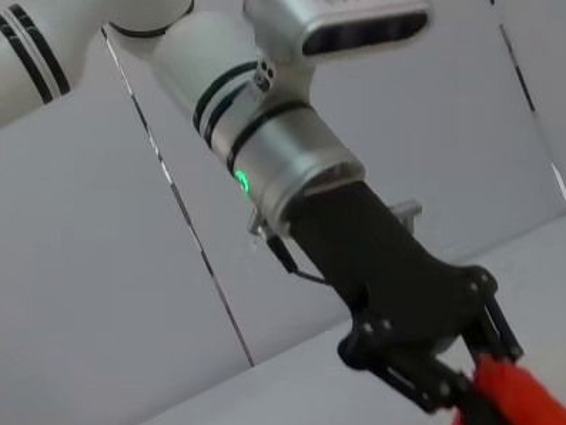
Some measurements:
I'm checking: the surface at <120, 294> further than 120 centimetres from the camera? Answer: No
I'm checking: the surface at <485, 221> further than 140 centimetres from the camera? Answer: No
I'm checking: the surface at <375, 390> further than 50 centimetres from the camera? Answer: Yes
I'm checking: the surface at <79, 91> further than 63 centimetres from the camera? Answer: Yes
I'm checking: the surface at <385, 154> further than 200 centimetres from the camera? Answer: No
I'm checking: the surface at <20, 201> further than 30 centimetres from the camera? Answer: Yes
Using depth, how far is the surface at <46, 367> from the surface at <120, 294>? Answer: 10.4 centimetres
